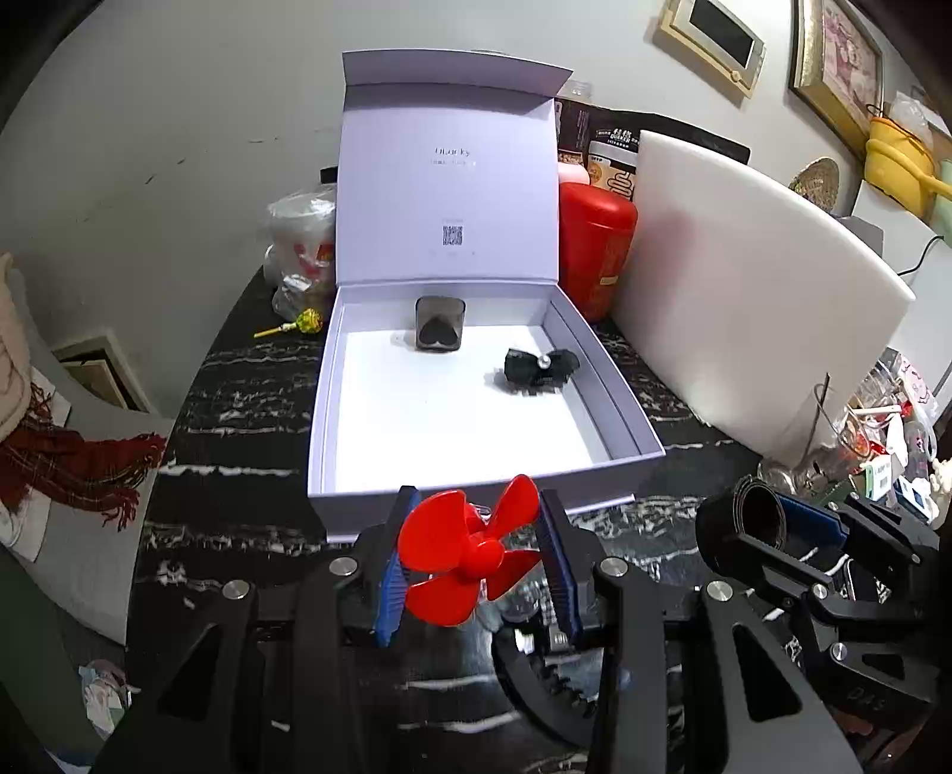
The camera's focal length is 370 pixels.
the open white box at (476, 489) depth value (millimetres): 196
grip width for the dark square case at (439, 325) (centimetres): 4.4
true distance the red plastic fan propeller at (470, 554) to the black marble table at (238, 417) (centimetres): 27.4
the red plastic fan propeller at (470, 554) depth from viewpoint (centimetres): 9.4
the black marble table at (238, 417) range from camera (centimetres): 27.2
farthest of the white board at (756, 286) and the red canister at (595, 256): red canister
